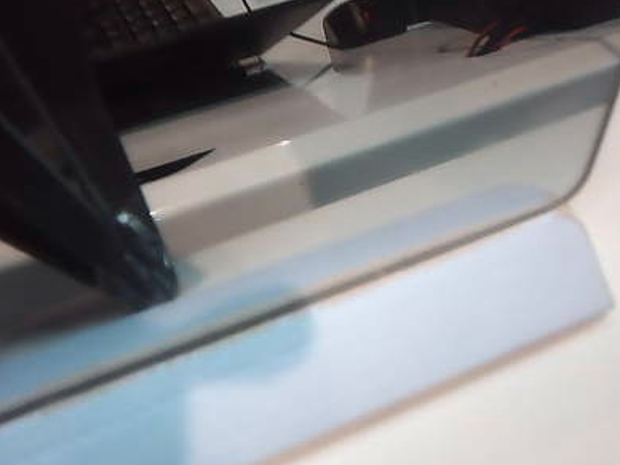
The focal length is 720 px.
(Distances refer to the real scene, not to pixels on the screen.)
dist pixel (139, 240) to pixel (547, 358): 7.0 cm
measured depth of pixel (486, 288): 11.9 cm
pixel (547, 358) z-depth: 12.1 cm
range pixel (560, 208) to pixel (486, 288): 2.0 cm
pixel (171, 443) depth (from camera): 10.4 cm
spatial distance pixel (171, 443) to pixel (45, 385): 2.0 cm
